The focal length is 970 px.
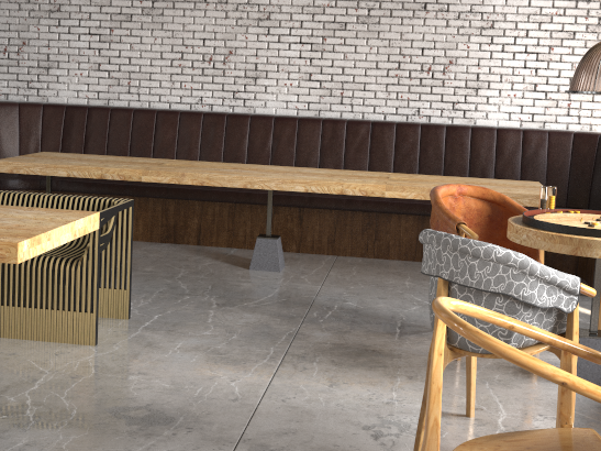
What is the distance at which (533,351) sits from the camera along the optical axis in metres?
3.85

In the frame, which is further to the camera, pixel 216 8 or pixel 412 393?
pixel 216 8

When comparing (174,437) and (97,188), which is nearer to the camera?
(174,437)

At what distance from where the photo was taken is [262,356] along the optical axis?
5220 millimetres

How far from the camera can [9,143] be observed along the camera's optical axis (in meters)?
8.87

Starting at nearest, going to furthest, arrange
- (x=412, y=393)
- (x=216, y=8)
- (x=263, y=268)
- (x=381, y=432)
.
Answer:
(x=381, y=432)
(x=412, y=393)
(x=263, y=268)
(x=216, y=8)

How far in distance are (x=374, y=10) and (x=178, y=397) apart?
538cm

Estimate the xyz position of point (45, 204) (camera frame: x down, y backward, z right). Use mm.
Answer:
(-127, -5734, -1508)

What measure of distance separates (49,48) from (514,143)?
14.8ft

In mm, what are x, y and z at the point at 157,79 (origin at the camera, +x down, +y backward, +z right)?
(-1402, -9303, -1376)

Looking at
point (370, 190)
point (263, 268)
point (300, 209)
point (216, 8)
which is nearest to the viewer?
point (370, 190)

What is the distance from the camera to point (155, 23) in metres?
9.23

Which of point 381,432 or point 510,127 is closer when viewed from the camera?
point 381,432

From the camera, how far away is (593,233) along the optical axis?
15.2ft

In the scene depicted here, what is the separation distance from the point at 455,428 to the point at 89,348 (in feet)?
6.66

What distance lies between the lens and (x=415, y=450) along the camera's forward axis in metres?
3.92

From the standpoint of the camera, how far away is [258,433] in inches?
162

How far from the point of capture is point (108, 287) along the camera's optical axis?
583 centimetres

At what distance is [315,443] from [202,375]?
0.99m

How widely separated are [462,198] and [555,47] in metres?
3.58

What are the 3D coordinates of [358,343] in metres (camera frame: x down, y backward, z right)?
(0.67, -5.58, 0.33)

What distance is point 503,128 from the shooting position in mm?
8533

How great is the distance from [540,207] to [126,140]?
467 cm
